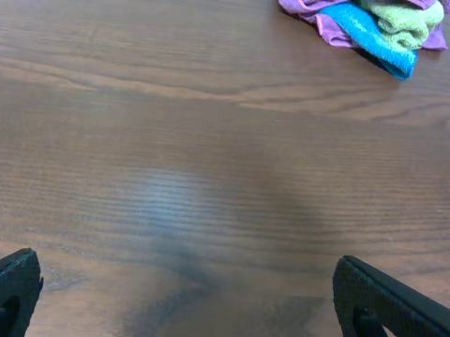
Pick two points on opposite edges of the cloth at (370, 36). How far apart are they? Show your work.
True size ≈ 3.0 cm
Edge pixels: (362, 47), (378, 27)
Size in pixels = √((378 − 362)² + (47 − 27)²) = 26 px
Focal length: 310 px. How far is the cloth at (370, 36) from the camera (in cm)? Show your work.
Depth = focal length × true size ÷ size in pixels = 310 × 3.0 ÷ 26 = 35.8 cm
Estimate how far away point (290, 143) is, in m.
0.284
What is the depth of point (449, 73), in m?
0.381
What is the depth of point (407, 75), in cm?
35.2
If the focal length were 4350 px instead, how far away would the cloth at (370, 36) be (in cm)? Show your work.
Depth = focal length × true size ÷ size in pixels = 4350 × 3.0 ÷ 26 = 501.9 cm
